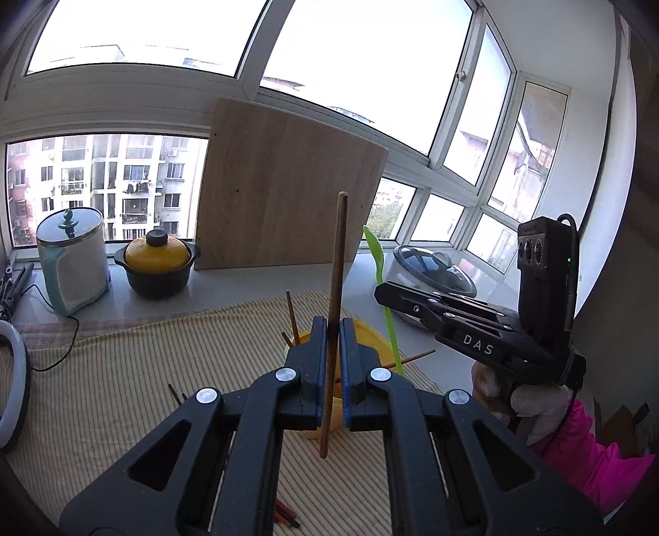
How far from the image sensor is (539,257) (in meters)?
0.126

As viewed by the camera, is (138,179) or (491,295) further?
(491,295)

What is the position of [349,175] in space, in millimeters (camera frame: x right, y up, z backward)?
(55, 254, -724)

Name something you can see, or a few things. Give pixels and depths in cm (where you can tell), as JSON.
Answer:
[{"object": "striped yellow cloth", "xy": [123, 371]}, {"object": "pale blue cooker", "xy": [71, 264]}, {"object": "wooden board", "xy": [284, 193], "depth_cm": 63.0}, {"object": "brown wooden chopstick", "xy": [337, 264]}, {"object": "yellow lid", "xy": [156, 264], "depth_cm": 40.5}, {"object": "green plastic spoon", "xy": [380, 264]}]

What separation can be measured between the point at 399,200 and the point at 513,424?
1078 mm

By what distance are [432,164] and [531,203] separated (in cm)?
95.1

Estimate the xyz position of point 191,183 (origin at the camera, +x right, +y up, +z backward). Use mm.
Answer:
(-361, 201, -567)

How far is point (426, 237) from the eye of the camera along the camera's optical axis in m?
1.462

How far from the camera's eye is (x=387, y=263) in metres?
1.025

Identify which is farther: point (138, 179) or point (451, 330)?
point (138, 179)

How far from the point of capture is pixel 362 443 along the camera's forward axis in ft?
1.034

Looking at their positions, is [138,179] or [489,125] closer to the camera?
[138,179]

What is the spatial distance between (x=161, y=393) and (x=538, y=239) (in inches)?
18.43

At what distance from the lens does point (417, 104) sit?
34.18 inches

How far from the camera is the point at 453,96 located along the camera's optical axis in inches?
36.23

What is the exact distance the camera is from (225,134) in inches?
18.34

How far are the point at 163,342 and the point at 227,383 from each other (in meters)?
0.136

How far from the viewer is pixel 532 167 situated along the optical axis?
1307 millimetres
